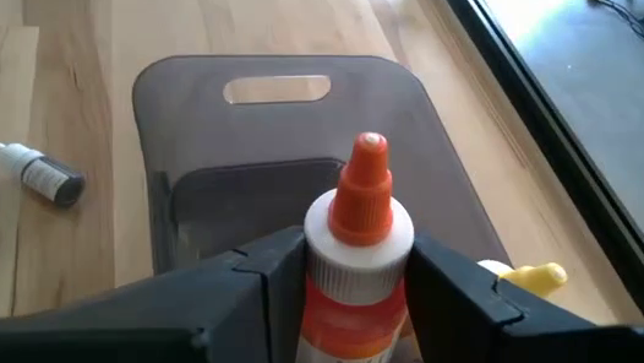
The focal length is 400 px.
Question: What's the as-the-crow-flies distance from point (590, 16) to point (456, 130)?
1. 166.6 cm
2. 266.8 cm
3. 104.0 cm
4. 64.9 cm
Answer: 2.

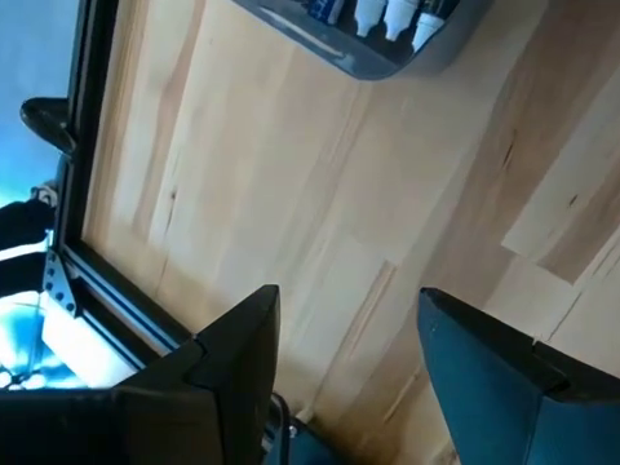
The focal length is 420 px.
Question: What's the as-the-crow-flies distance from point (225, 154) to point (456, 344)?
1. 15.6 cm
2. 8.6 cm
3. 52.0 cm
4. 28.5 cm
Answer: 4.

